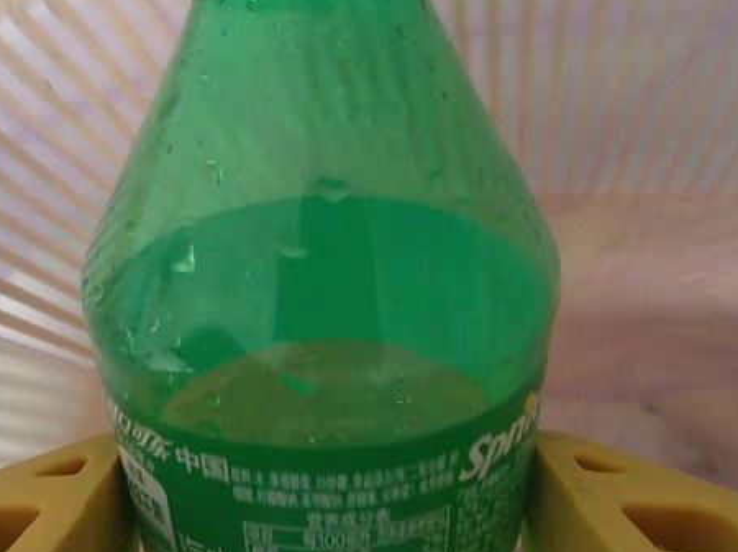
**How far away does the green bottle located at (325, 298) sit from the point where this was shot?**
6.4 centimetres

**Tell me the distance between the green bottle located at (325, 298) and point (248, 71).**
2.5 centimetres

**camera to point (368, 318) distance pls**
6.5 centimetres

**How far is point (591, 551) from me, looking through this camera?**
7.1 centimetres

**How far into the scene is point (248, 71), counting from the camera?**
6.6 centimetres

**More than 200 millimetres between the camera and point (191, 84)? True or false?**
false

